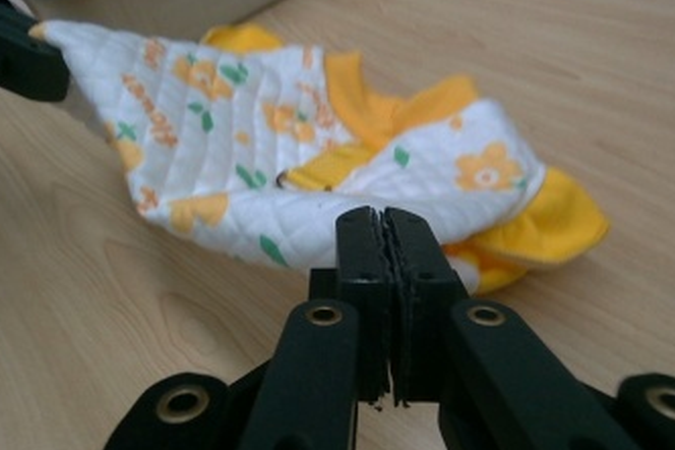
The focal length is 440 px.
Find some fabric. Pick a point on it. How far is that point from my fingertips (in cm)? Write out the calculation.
Where the fingertips would meet: pixel (373, 241), depth ≈ 11.2 cm
Fabric: pixel (316, 145), depth ≈ 21.7 cm
Forward = object depth − fingertip depth = 21.7 − 11.2 = 10.5 cm
Right of the fingertips ≈ -2.0 cm
Down from the fingertips ≈ -4.1 cm
Total distance = √(forward² + right² + down²) = √(10.5² + (-2.0)² + (-4.1)²) = 11.4 cm
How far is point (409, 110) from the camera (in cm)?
21.8
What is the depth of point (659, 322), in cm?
18.3
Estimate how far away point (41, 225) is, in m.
0.256
